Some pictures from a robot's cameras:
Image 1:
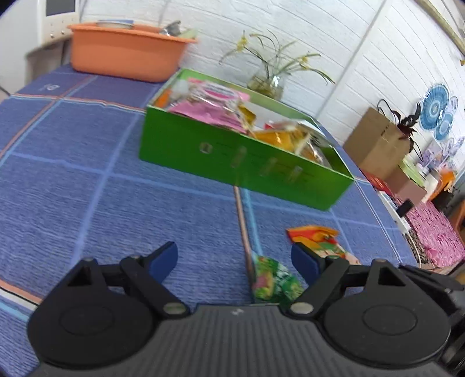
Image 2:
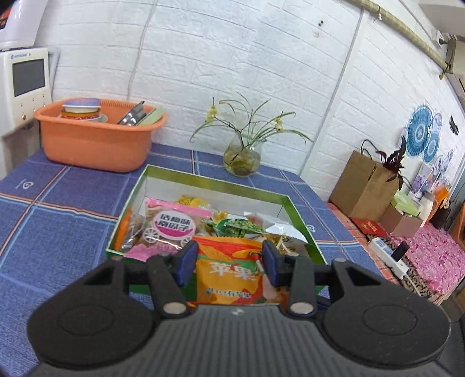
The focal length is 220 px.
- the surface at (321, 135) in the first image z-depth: 12 inches
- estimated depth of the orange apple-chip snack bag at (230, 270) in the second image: 5 inches
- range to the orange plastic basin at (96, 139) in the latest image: 14 inches
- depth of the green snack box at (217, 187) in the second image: 16 inches
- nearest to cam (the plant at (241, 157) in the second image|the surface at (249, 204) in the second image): The surface at (249, 204) in the second image
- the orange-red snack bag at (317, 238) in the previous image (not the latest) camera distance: 10 inches
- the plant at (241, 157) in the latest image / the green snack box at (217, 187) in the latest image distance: 9 inches
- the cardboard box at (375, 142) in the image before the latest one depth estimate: 29 inches
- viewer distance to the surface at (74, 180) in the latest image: 14 inches
